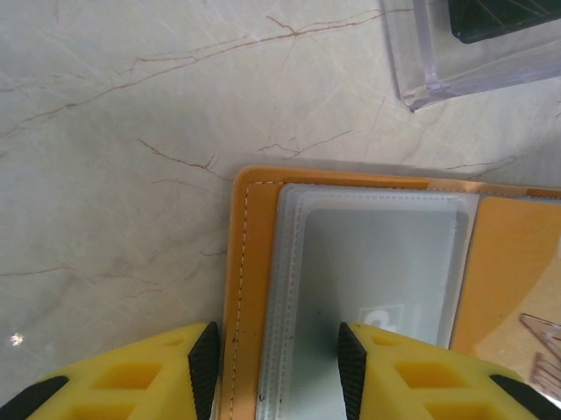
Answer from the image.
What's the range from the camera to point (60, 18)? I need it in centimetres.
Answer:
It's 7 cm away.
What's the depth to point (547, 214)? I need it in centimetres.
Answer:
Looks like 9 cm.
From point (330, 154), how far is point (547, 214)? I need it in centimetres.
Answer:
roughly 6 cm
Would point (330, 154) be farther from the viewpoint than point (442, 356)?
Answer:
yes
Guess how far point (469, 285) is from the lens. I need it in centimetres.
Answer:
11 cm or so.
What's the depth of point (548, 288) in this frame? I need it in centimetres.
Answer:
It's about 10 cm away.
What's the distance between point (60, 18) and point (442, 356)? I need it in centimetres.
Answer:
That's roughly 10 cm.
